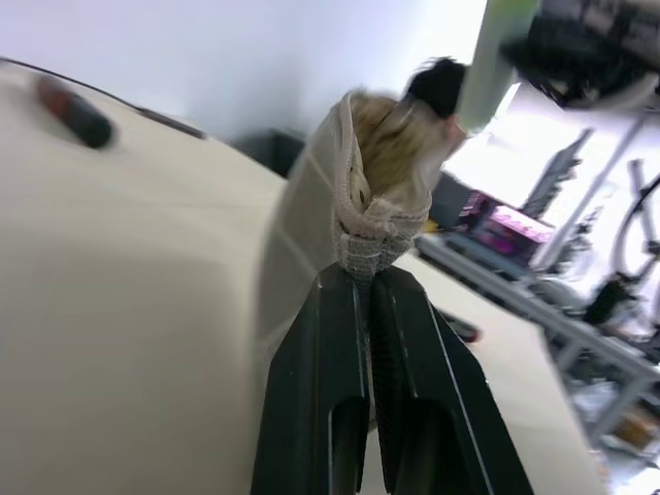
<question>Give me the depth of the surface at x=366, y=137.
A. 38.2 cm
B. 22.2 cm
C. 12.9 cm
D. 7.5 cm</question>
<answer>C</answer>
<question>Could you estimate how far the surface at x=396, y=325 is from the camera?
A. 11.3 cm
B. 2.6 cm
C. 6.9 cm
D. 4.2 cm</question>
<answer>C</answer>
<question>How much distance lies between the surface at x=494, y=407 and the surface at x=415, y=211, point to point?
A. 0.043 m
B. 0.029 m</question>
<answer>A</answer>
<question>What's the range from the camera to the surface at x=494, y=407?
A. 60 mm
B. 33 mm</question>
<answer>A</answer>
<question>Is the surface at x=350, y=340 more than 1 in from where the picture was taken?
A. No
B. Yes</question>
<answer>B</answer>
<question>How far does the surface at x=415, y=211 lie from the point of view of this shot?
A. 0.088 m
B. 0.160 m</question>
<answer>A</answer>
